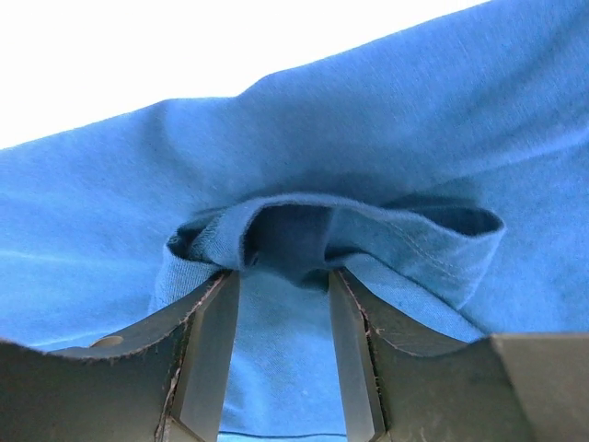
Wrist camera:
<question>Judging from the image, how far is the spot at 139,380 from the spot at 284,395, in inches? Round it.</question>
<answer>Roughly 6 in.</answer>
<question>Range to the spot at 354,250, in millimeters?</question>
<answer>Roughly 145 mm.</answer>
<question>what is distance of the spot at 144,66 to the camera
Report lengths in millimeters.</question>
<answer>Roughly 125 mm.</answer>
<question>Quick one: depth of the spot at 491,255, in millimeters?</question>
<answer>Roughly 142 mm.</answer>
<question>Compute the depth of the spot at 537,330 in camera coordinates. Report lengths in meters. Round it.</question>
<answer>Roughly 0.16 m.</answer>
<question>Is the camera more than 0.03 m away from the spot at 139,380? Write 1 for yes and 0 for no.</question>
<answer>1</answer>
